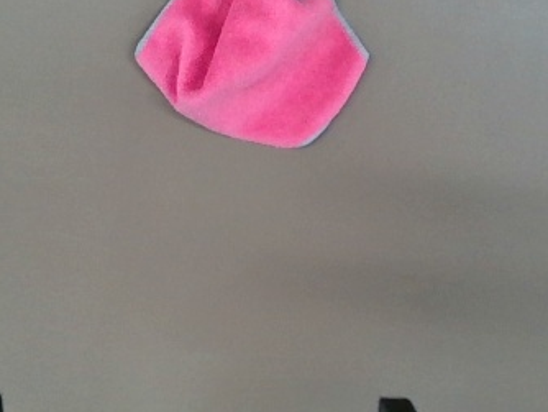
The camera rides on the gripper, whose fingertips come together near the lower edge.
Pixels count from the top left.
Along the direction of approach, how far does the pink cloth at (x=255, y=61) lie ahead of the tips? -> Close to 37.8cm.
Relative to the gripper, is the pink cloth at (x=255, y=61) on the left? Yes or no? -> no
